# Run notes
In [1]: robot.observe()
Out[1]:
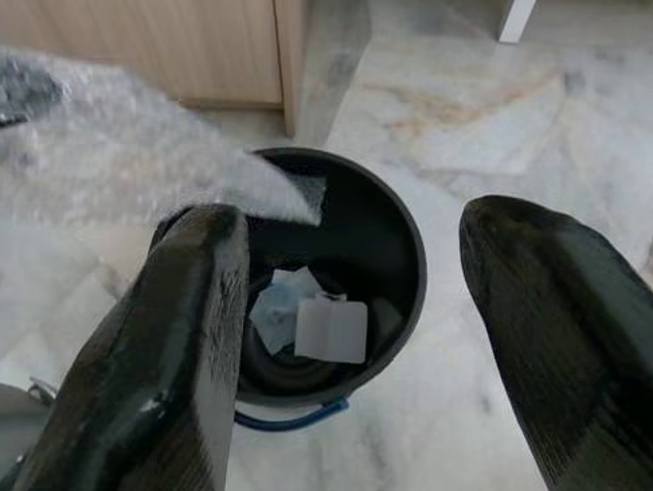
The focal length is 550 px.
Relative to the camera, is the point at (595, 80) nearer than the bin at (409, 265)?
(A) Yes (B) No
B
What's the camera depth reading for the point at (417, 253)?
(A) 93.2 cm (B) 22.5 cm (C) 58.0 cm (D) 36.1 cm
C
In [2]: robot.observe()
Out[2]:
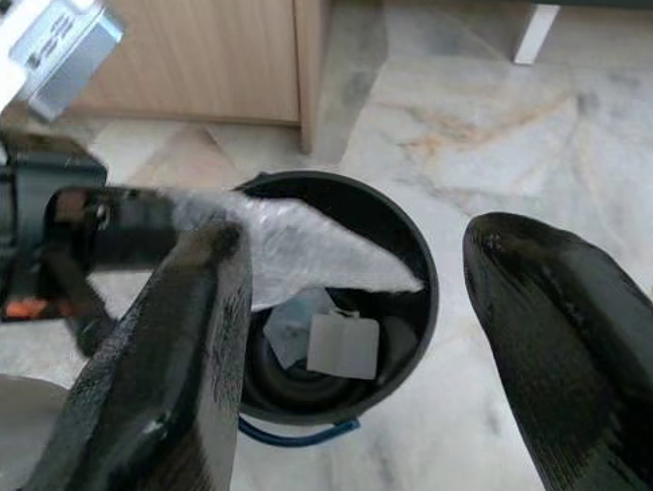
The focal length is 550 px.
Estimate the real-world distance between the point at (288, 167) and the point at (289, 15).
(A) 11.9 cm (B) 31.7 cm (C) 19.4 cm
B
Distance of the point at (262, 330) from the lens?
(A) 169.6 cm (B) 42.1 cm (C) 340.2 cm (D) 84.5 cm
D
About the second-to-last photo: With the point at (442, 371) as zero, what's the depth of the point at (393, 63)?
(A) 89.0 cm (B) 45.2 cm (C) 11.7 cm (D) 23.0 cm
D
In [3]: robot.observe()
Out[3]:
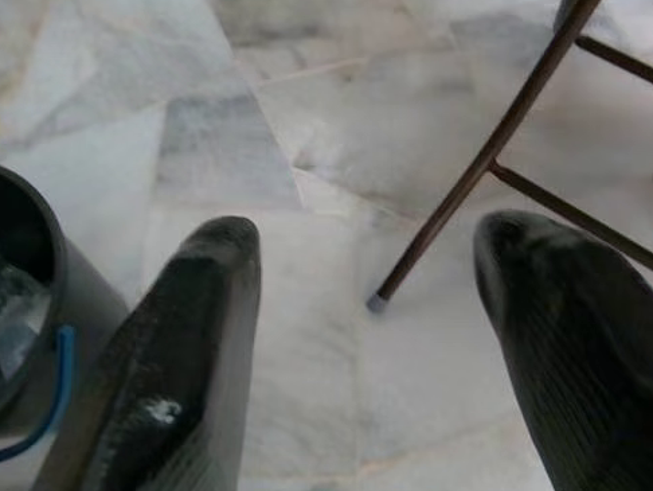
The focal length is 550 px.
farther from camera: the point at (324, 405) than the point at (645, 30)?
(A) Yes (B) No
B
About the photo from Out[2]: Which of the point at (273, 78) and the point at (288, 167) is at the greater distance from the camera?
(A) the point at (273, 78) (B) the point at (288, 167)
B
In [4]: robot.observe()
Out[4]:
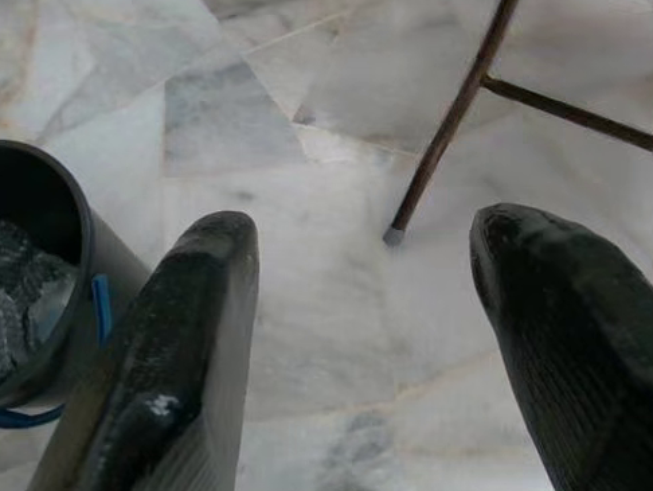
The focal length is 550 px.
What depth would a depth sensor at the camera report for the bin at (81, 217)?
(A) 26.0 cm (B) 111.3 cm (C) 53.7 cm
C
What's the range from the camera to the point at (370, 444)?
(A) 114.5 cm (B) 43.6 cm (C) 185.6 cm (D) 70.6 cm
D
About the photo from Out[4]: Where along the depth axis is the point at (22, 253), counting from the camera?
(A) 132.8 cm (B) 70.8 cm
B
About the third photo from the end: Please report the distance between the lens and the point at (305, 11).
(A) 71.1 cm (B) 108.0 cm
A
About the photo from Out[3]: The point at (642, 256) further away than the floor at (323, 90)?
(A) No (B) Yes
A
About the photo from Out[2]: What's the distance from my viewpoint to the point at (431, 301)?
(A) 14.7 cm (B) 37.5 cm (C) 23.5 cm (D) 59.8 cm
D
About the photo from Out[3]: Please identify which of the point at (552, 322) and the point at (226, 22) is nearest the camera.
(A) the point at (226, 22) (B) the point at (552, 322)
B
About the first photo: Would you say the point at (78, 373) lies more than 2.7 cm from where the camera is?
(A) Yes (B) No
A
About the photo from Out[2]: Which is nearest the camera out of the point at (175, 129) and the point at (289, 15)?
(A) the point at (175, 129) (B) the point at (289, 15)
B
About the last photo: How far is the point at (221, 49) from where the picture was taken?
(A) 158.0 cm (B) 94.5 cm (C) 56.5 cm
B
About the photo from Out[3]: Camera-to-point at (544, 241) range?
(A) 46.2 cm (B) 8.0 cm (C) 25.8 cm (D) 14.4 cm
B
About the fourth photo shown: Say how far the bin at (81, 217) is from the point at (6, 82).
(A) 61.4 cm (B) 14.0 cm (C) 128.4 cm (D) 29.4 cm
A
